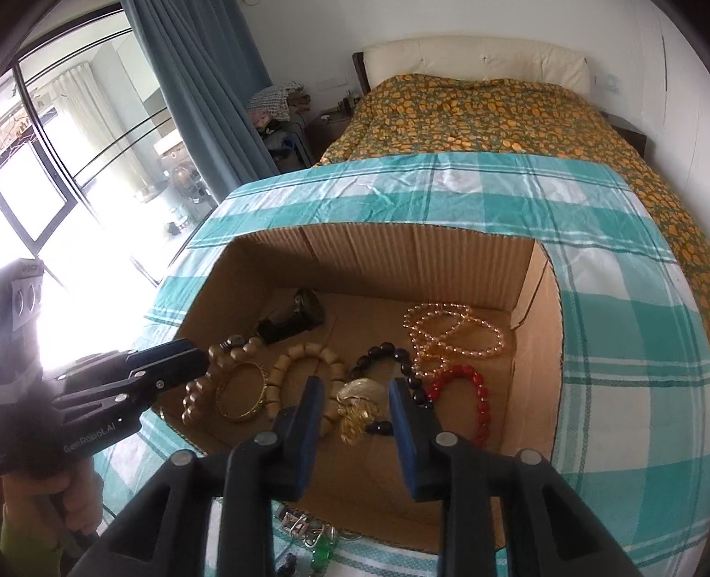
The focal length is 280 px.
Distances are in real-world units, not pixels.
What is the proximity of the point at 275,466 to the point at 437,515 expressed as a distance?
6.37 inches

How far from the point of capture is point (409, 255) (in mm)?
229

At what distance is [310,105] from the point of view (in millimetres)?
2095

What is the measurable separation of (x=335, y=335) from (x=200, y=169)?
167.9 cm

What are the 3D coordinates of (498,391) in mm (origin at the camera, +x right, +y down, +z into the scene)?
(115, 80, 194)

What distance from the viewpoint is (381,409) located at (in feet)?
0.673

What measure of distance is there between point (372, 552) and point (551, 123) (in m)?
1.878

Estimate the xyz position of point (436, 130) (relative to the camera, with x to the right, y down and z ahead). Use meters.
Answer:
(0.422, -0.840, 1.282)

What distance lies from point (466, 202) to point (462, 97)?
1.572 m

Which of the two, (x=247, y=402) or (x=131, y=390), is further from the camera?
(x=247, y=402)

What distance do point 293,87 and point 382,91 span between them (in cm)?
81.1

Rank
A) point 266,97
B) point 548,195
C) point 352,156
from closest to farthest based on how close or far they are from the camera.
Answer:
point 548,195 → point 352,156 → point 266,97

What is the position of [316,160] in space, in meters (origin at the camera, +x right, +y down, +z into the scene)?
(-0.332, -1.113, 2.268)

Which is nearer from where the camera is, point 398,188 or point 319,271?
point 319,271

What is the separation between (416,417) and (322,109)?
259.7cm

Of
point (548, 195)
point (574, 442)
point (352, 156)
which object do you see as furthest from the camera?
point (352, 156)

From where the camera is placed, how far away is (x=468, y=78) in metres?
1.416

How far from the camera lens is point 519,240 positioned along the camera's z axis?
0.175 m

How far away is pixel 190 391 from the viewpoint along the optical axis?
0.705 feet

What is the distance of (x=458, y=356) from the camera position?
22.0 cm

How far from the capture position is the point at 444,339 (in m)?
0.234

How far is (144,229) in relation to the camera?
7.493 feet

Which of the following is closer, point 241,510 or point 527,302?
point 241,510
